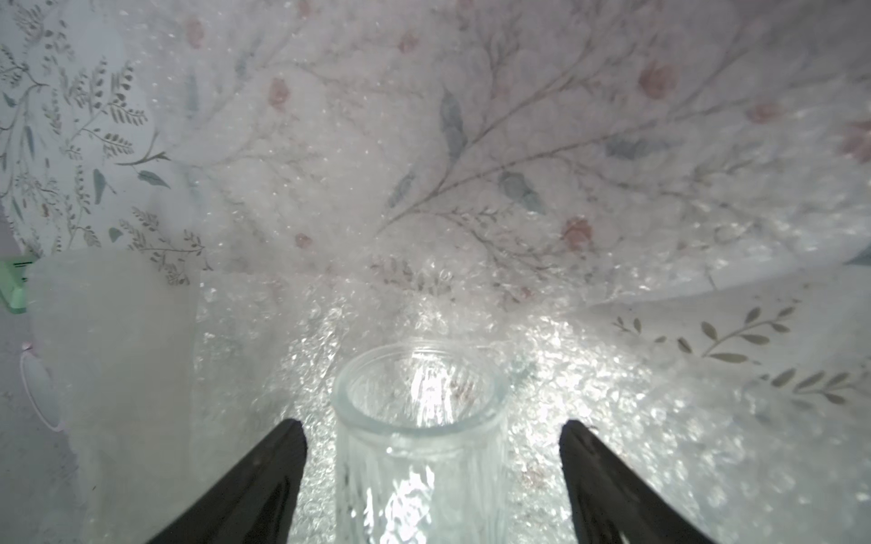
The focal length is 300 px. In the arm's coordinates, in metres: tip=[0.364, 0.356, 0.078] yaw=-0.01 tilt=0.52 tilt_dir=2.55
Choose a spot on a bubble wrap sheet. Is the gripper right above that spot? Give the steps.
Bubble wrap sheet: at (763, 469)
Spot straight below the gripper: (485, 358)
Offset right in the image ~ 0.103 m
Offset up in the image ~ -0.020 m
Image right, in the arm's axes = (cos(yaw), sin(yaw)) = (cos(-0.01), sin(-0.01)) = (1.000, -0.010)
Image up, in the arm's axes = (-sin(yaw), cos(yaw)) = (0.010, 1.000)
Move = offset right * image right + offset up * image up = 0.103 * (1.000, -0.010) + (-0.020) * (0.010, 1.000) = (0.103, -0.021) m
New position = tip + move = (0.364, 0.356) + (0.103, -0.021) = (0.467, 0.335) m
Length of the move = sqrt(0.103**2 + (-0.021)**2) = 0.105 m
Lined up (within 0.02 m)? 0.105 >= 0.02, so no
